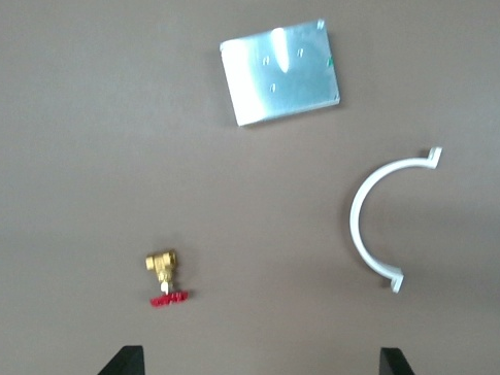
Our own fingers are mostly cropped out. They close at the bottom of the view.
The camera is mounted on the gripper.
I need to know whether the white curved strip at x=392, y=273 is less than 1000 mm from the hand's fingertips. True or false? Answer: True.
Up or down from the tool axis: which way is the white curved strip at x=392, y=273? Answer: Down.
